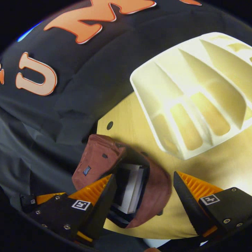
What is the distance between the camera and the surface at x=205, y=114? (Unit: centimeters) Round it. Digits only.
24
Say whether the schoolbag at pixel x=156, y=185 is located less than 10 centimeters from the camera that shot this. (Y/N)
N
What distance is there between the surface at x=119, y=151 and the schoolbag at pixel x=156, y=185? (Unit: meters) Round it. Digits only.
0.14
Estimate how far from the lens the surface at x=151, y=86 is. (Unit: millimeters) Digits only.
294
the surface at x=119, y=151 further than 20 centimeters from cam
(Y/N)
Y
